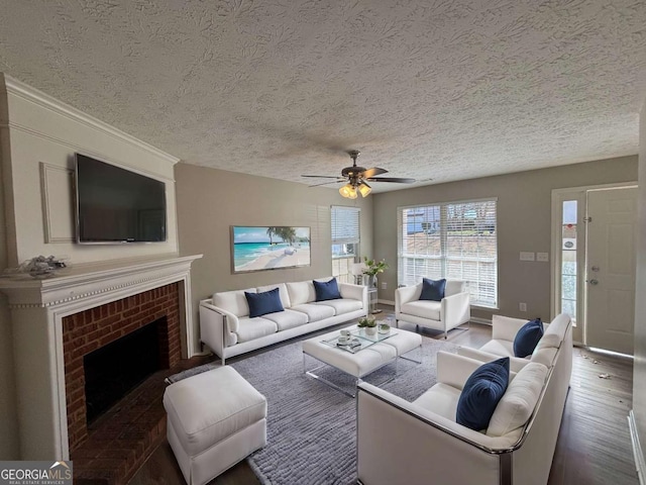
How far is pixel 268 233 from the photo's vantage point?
184 inches

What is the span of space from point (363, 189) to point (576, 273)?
3439 mm

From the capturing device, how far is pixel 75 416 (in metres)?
1.97

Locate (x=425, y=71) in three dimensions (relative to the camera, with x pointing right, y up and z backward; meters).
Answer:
(0.59, 0.99, -1.63)

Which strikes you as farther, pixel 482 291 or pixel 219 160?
pixel 482 291

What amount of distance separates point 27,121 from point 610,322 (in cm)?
617

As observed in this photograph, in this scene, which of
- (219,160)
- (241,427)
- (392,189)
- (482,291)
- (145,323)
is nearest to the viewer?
(241,427)

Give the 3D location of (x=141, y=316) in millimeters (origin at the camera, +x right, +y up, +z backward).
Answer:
(-1782, -730, -2766)

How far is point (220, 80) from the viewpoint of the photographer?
5.55 feet

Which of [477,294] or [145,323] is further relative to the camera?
[477,294]

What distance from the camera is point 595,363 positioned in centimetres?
338

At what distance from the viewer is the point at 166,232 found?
318 centimetres

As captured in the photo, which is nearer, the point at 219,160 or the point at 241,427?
the point at 241,427

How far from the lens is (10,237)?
1.70 metres

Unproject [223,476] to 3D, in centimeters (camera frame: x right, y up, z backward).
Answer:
(-66, -155, -187)

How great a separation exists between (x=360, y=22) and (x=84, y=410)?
9.87 feet

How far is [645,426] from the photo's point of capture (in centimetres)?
182

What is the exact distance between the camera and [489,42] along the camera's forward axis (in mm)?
1395

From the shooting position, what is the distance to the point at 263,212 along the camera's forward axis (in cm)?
462

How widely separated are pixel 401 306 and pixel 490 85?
350 centimetres

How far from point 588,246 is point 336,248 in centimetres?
392

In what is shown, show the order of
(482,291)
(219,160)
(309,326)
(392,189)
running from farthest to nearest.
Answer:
(392,189)
(482,291)
(309,326)
(219,160)

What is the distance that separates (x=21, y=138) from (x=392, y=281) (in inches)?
232
